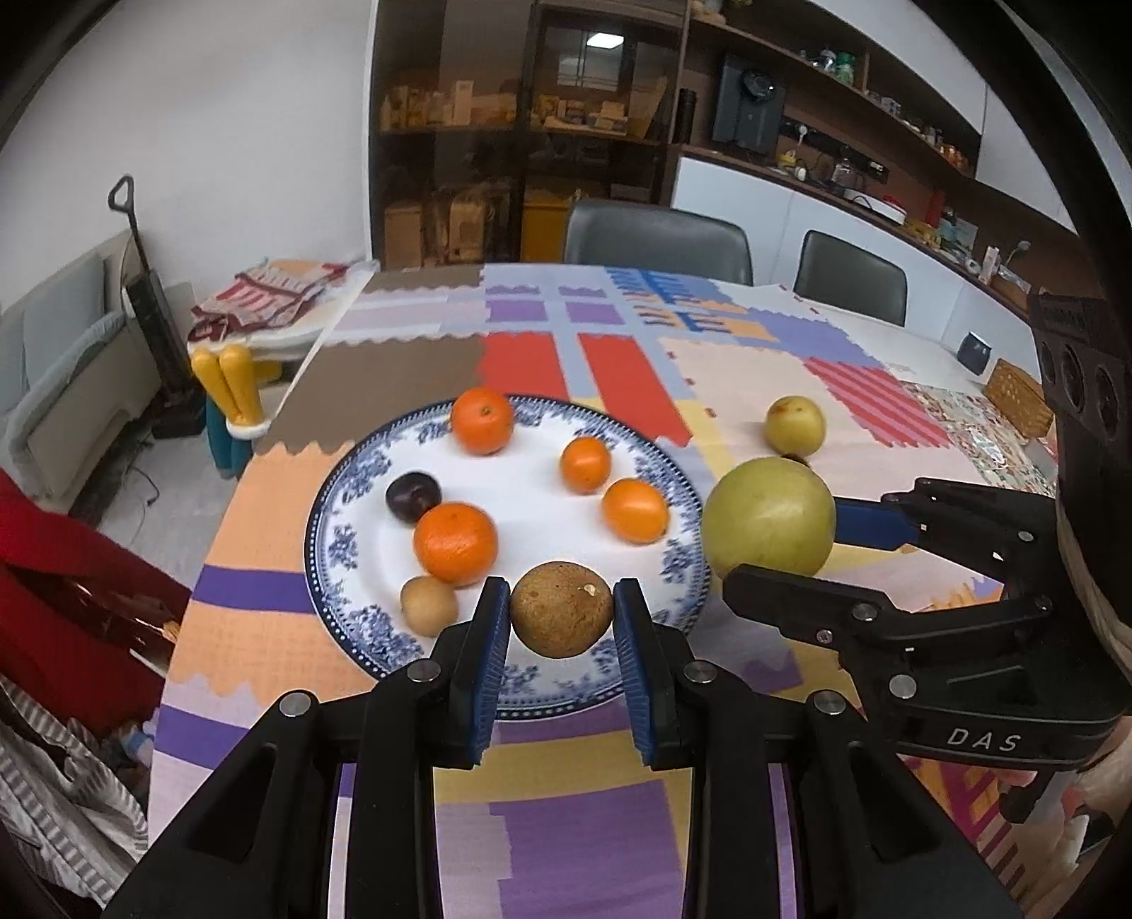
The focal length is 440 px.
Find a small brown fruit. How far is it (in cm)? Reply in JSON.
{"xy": [559, 604], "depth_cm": 10.6}
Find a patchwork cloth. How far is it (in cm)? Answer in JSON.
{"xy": [685, 358], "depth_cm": 40.9}
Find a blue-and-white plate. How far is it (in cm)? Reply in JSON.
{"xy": [359, 550], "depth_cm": 20.4}
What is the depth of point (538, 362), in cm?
37.2
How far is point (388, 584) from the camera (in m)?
0.20
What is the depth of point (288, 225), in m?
1.14
